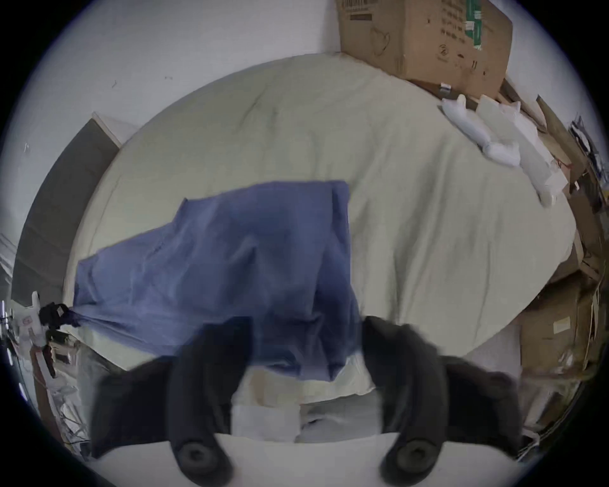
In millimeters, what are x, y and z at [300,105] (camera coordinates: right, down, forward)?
(-5, -191, 202)

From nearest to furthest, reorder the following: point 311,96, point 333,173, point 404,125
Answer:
point 333,173 → point 404,125 → point 311,96

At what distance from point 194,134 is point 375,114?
0.893 ft

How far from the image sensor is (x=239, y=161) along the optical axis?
0.165 m

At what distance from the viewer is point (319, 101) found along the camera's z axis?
0.202 m

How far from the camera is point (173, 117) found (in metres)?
0.316

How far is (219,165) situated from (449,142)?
0.269 meters

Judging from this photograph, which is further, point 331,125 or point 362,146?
point 331,125

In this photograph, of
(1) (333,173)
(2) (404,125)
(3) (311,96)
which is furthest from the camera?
(3) (311,96)

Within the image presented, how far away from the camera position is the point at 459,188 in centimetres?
12.7

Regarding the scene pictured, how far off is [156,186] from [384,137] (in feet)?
0.943

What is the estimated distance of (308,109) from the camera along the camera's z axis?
19.4cm

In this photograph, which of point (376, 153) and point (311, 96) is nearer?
point (376, 153)

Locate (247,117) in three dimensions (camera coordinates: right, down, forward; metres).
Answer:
(-0.080, -0.179, 0.208)

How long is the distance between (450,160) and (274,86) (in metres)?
0.327

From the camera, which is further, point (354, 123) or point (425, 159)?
point (354, 123)

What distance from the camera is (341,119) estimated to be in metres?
0.176

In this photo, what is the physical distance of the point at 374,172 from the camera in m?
0.136

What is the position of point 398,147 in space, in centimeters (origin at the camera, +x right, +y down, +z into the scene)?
(9.4, -9.6, 14.7)

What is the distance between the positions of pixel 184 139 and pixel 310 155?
237 mm

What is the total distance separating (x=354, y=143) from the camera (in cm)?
15.4

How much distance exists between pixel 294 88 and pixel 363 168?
236 millimetres

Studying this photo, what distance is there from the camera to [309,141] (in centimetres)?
16.3
